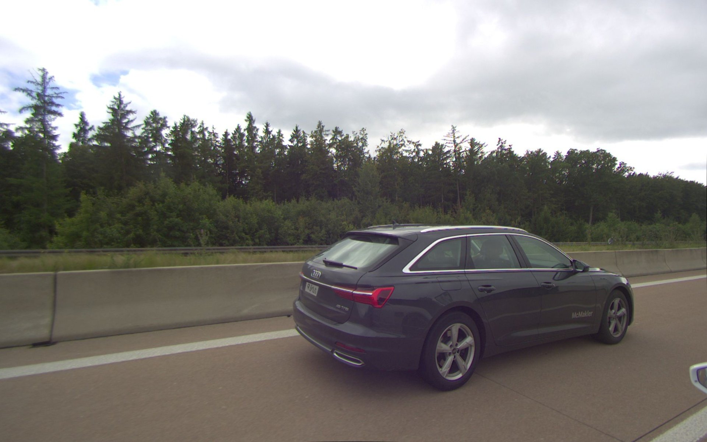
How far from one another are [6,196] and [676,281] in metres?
76.9

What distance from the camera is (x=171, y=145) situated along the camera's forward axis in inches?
2819

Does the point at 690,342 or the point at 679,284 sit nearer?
the point at 690,342

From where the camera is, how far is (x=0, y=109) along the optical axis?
186 feet

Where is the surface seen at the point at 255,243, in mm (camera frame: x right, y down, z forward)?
(-11366, 2105, 40897)

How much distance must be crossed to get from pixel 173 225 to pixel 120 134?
38.0m

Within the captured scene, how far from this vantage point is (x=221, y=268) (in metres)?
3.38

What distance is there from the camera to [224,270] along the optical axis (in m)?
3.38

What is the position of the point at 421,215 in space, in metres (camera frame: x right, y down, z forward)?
(9.84, -1.17, 54.50)

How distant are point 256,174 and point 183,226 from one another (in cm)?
4070

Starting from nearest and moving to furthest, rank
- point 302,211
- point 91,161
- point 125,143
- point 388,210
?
point 302,211, point 388,210, point 125,143, point 91,161

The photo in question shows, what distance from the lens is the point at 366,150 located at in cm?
7993

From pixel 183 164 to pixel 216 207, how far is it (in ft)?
146

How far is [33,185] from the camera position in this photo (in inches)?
2423

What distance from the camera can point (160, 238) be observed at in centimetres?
3485

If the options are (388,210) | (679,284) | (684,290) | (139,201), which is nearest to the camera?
(684,290)

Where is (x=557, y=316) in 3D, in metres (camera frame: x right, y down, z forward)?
(3.35, 1.49, 6.05)

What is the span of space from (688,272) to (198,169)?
79484 mm

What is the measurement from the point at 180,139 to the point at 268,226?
4589 centimetres

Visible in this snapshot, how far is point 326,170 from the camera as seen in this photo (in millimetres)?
74465

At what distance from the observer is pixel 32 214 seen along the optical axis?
172 ft

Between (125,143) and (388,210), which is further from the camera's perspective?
(125,143)
